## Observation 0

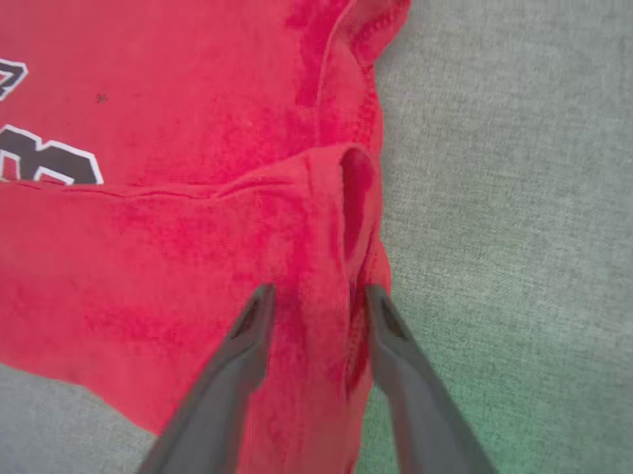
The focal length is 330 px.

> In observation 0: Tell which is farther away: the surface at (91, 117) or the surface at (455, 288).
the surface at (91, 117)
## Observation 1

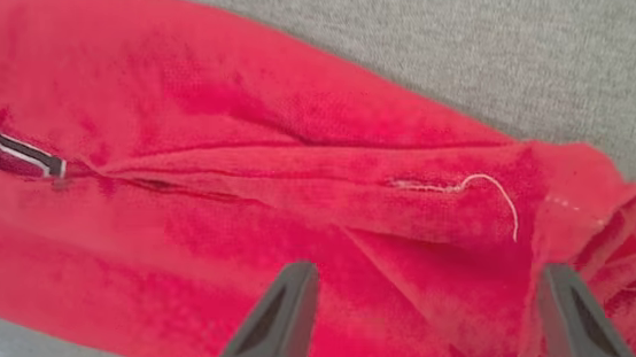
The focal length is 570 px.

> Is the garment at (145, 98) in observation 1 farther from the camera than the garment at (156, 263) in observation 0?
yes
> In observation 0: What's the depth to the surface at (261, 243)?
11.6 centimeters
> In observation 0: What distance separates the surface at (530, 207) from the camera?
11.1 centimeters
